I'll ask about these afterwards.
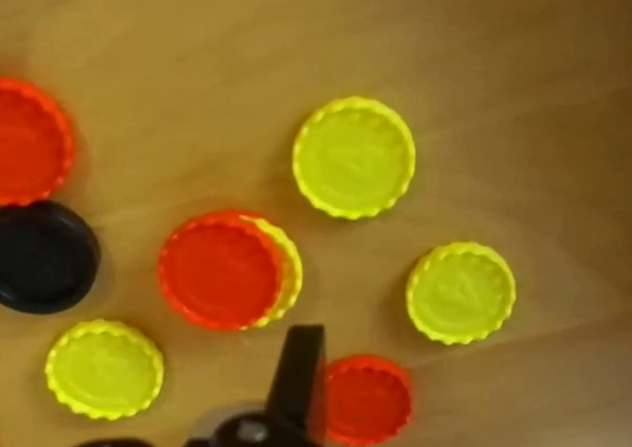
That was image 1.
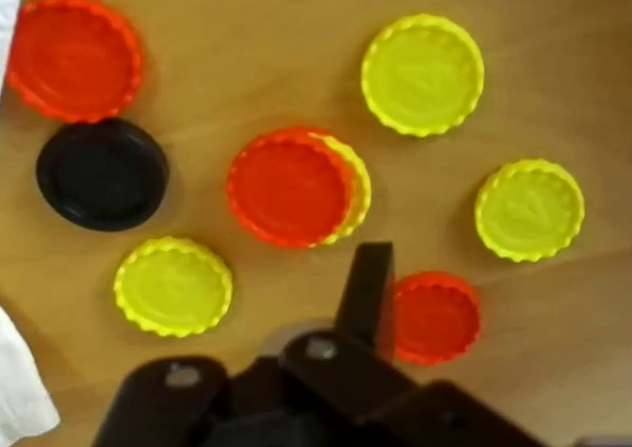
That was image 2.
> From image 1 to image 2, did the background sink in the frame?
no
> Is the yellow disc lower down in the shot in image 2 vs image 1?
no
